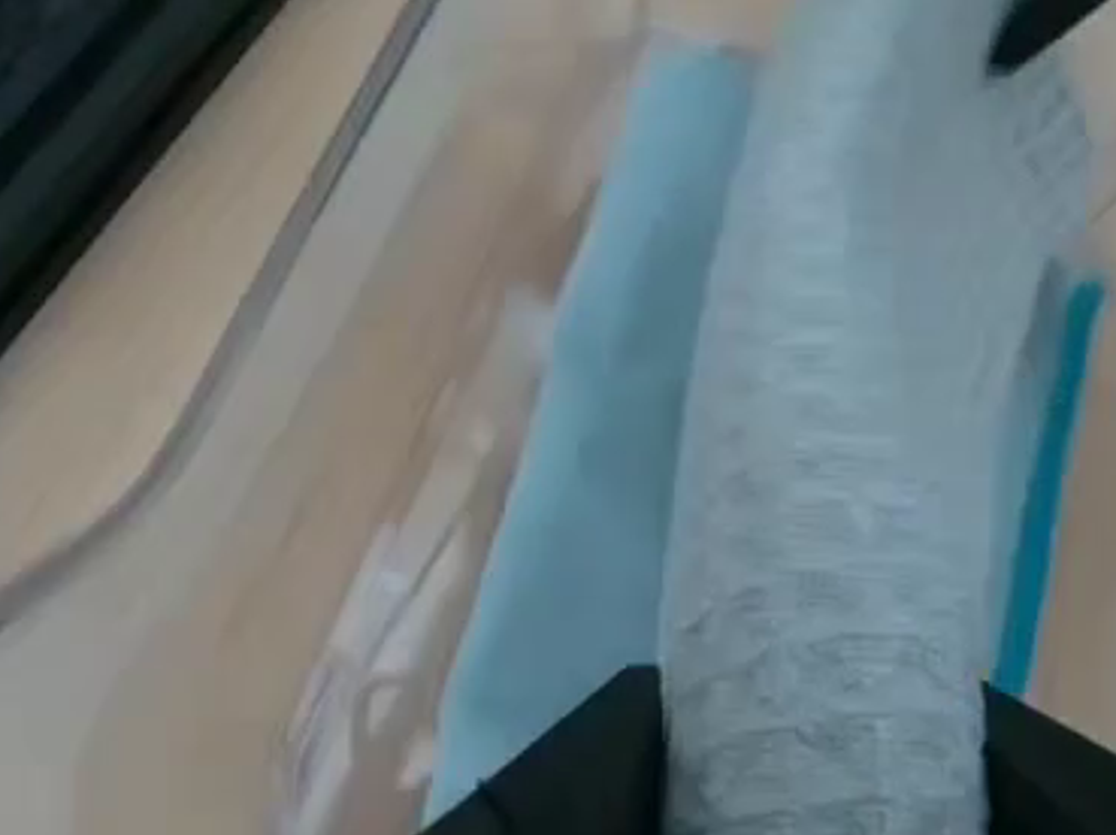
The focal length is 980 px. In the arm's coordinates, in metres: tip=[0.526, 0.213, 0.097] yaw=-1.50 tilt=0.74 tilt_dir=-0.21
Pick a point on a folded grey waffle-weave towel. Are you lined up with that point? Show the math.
Folded grey waffle-weave towel: at (827, 567)
Spot straight below the gripper: (796, 714)
Error right in the image ≈ -0.003 m
Error up in the image ≈ 0.010 m
Image right, in the arm's axes = (cos(yaw), sin(yaw)) = (cos(-1.50), sin(-1.50)) = (0.071, -0.997)
Image up, in the arm's axes = (-sin(yaw), cos(yaw)) = (0.997, 0.071)
Move = error right × image right + error up × image up = -0.003 × (0.071, -0.997) + 0.010 × (0.997, 0.071) = (0.010, 0.004) m
Goal = tip + move = (0.526, 0.213) + (0.010, 0.004) = (0.536, 0.217) m
Distance to move = √(0.010² + 0.004²) = 0.011 m
Lined up (within 0.02 m)? 0.011 < 0.02, so yes
